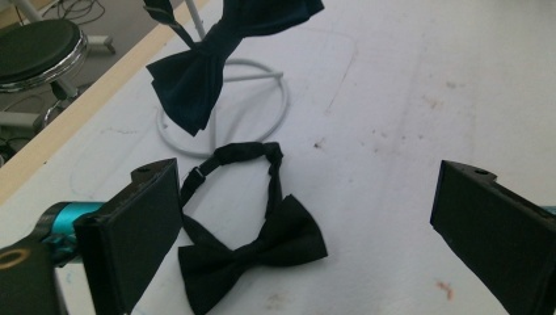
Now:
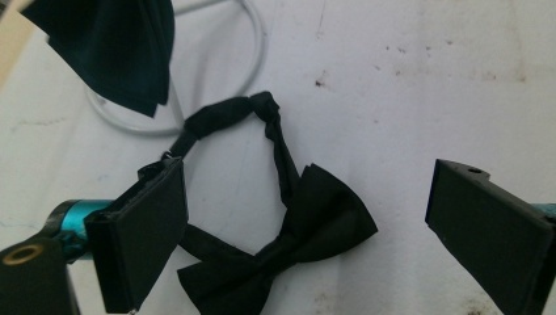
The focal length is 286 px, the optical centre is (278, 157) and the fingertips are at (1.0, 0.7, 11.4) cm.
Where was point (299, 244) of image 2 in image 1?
[267, 248]
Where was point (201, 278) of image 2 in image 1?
[194, 255]
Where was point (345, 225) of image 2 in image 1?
[303, 244]
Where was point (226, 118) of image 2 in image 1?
[244, 155]
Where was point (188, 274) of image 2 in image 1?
[185, 251]
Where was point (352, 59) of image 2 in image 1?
[345, 134]
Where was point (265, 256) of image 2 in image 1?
[241, 252]
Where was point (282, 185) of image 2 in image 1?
[268, 208]
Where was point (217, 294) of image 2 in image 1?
[201, 273]
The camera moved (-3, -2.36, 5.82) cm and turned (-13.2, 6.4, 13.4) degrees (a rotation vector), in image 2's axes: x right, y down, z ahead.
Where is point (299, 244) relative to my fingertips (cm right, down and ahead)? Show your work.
Same point in image 1: (267, 248)
Lens distortion: small
Corrected for the turn = (267, 248) rotated by (13.2, -6.4, -13.4) degrees = (249, 184)
Disparity in y = 184 - 244 = -60 px
Pixels from centre = 184 - 157 = 27 px
Depth = (focal length * move down - pixels from centre * move ahead) / disparity = (286 * (-2.36) - 27 * 5.82) / (-60) = (-674.96 - 157.14) / (-60) = -832.1 / (-60) = 13.9 cm
Right of the camera = (x - centre x) * depth / focal length = (299 - 278) * 13.9 / 286 = 1.0 cm
Down from the camera = (y - centre y) * depth / focal length = (244 - 157) * 13.9 / 286 = 4.2 cm
Offset = (right, down, depth) - fingertips = (1.0, 4.2, 13.9) - (1.0, 0.7, 11.4) = (0.0, 3.5, 2.5) cm
Between the fingers? no
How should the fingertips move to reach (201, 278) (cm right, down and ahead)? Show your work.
Same point in image 1: (194, 255)
Lens distortion: small
Corrected for the turn = (194, 255) rotated by (13.2, -6.4, -13.4) degrees = (181, 208)
Disparity in y = 208 - 278 = -70 px
Pixels from centre = 208 - 157 = 51 px
Depth = (focal length * move down - pixels from centre * move ahead) / disparity = (286 * (-2.36) - 51 * 5.82) / (-70) = (-674.96 - 296.82) / (-70) = -971.78 / (-70) = 13.9 cm
Right of the camera = (x - centre x) * depth / focal length = (201 - 278) * 13.9 / 286 = -3.7 cm
Down from the camera = (y - centre y) * depth / focal length = (278 - 157) * 13.9 / 286 = 5.9 cm
Offset = (right, down, depth) - fingertips = (-3.7, 5.9, 13.9) - (1.0, 0.7, 11.4) = (-4.7, 5.2, 2.5) cm
Between the fingers? no
